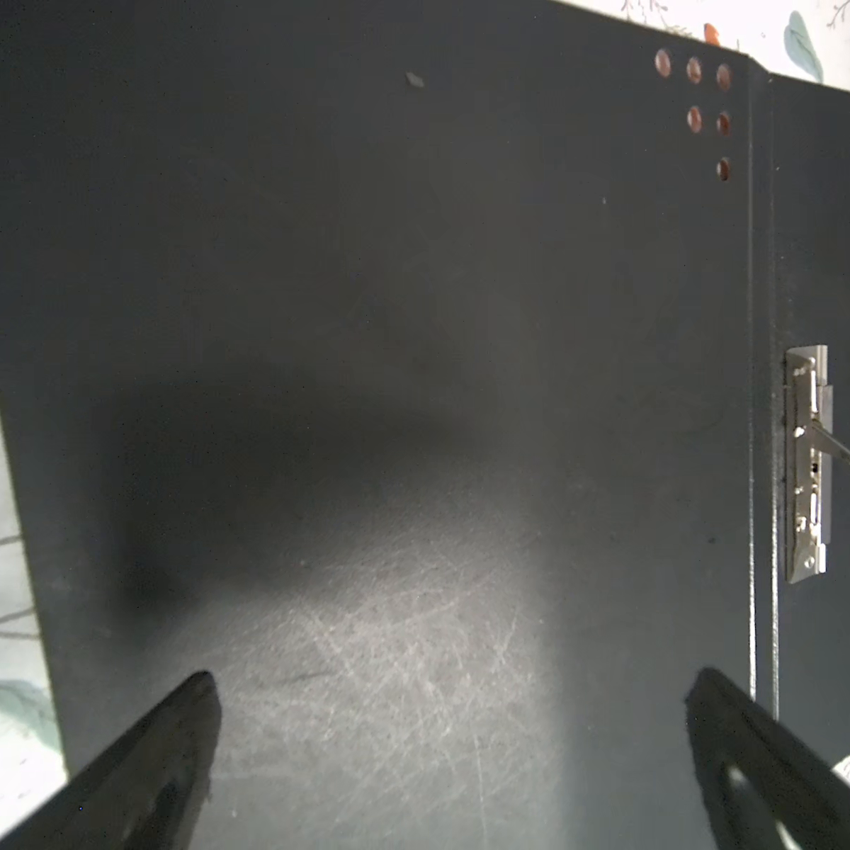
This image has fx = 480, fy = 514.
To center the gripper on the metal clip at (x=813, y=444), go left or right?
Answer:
right
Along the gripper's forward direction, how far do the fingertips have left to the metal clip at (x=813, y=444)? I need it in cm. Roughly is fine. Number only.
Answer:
13
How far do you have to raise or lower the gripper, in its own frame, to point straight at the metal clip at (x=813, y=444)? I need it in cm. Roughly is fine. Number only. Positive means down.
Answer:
2
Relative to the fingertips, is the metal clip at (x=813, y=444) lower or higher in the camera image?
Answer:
higher
